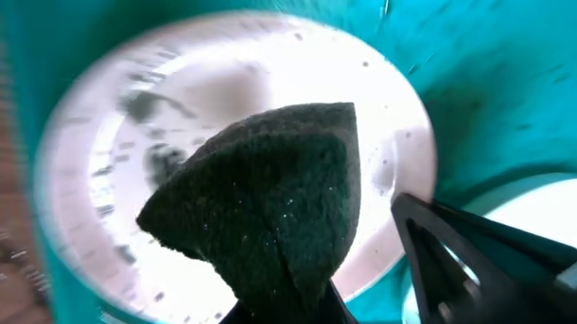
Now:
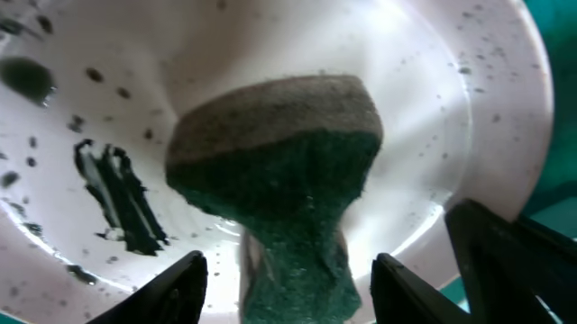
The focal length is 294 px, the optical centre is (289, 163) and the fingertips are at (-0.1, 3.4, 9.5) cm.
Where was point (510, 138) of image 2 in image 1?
[417, 145]
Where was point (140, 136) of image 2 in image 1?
[191, 142]
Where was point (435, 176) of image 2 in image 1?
[380, 177]
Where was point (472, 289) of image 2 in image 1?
[411, 258]
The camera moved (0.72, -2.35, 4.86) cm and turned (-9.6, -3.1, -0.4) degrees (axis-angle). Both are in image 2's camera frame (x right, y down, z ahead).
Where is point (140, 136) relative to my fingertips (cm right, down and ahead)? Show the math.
Same point in image 1: (191, 142)
Lens distortion: small
Without the rotation = (191, 142) rotated by (9.6, 3.1, 0.4) degrees = (206, 92)
Parallax in x = 206 - 140 = 66 px
Pixels from centre = 206 - 289 = -83 px
Depth = (focal length * move right - pixels from centre * move ahead) / parallax = (294 * 0.72 - (-83) * 4.86) / 66 = (211.68 - (-403.38)) / 66 = 615.06 / 66 = 9.3 cm
Right of the camera = (x - centre x) * depth / focal length = (140 - 289) * 9.3 / 294 = -4.7 cm
Down from the camera = (y - centre y) * depth / focal length = (136 - 163) * 9.3 / 294 = -0.9 cm
From the fingertips = (right, down, depth) - fingertips = (-4.7, -0.9, 9.3) - (-0.1, 3.4, 9.5) = (-4.6, -4.3, -0.2) cm
Would closing now pinch that exact spot? no
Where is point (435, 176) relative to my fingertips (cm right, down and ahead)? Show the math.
Same point in image 1: (380, 177)
Lens distortion: small
Without the rotation = (380, 177) rotated by (9.6, 3.1, 0.4) degrees = (398, 128)
Parallax in y = 128 - 176 = -48 px
Pixels from centre = 128 - 163 = -35 px
Depth = (focal length * move down - pixels from centre * move ahead) / parallax = (294 * (-2.35) - (-35) * 4.86) / (-48) = (-690.9 - (-170.1)) / (-48) = -520.8 / (-48) = 10.8 cm
Right of the camera = (x - centre x) * depth / focal length = (435 - 289) * 10.8 / 294 = 5.4 cm
Down from the camera = (y - centre y) * depth / focal length = (176 - 163) * 10.8 / 294 = 0.5 cm
From the fingertips = (right, down, depth) - fingertips = (5.4, 0.5, 10.8) - (-0.1, 3.4, 9.5) = (5.5, -2.9, 1.3) cm
Would closing now pinch that exact spot? no
